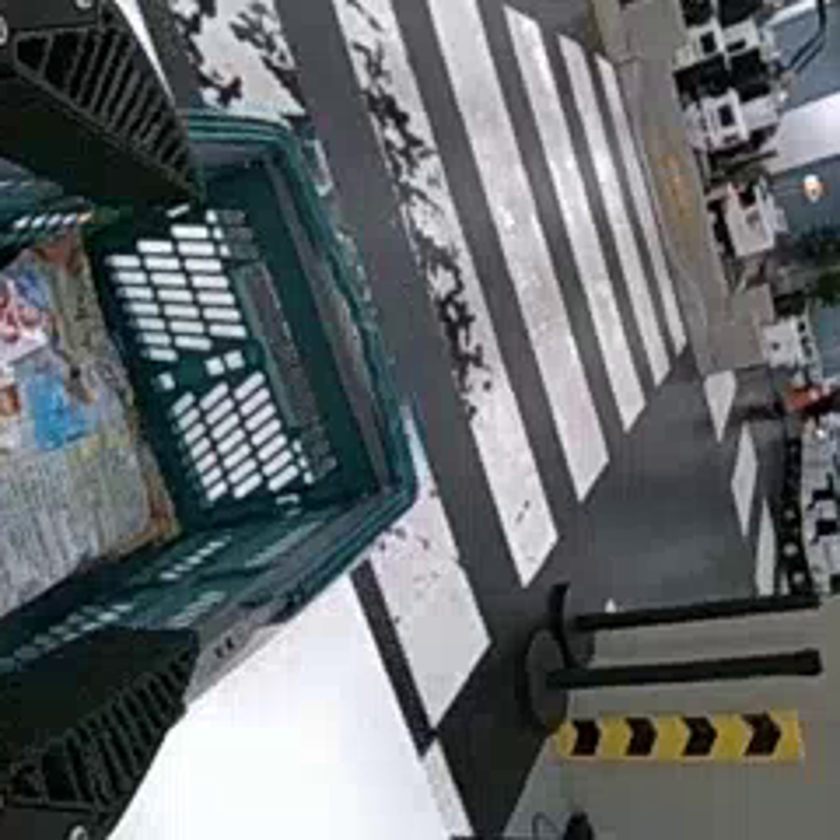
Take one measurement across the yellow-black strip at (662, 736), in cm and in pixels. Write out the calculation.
True size ≈ 77.1 cm
Opposite edges: (554, 736), (799, 736)
Size in pixels = 799 - 554 = 245 px
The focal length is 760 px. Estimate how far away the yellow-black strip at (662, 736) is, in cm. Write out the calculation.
Depth = focal length × true size / size in pixels = 760 × 77.1 / 245 = 239.2 cm
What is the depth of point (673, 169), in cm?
669.4
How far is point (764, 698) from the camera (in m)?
2.388
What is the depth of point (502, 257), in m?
3.001
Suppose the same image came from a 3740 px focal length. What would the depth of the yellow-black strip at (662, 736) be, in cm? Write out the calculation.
Depth = focal length × true size / size in pixels = 3740 × 77.1 / 245 = 1177.0 cm
